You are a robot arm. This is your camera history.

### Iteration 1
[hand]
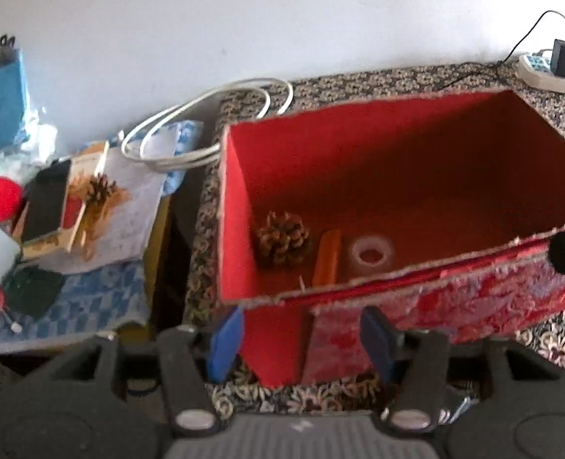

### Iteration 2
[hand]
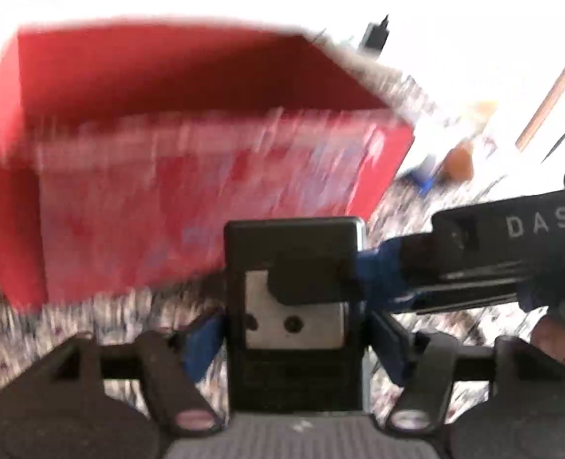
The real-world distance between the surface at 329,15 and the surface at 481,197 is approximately 50 centimetres.
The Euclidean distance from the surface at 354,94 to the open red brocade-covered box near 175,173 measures 18 centimetres.
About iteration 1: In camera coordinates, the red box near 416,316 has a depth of 21 centimetres.
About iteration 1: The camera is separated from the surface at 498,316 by 23 centimetres.
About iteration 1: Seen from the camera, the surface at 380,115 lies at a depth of 32 centimetres.
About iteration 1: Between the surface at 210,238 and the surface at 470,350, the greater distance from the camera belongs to the surface at 210,238.
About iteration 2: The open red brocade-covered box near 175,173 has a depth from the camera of 18 centimetres.
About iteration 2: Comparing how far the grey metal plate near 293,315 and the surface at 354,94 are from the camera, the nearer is the grey metal plate near 293,315.
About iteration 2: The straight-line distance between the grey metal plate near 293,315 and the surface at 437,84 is 97 centimetres.
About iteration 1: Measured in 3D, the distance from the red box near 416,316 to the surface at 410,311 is 1 centimetre.
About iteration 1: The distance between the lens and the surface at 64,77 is 59 centimetres.
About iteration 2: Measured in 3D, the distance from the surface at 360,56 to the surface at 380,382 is 59 centimetres.
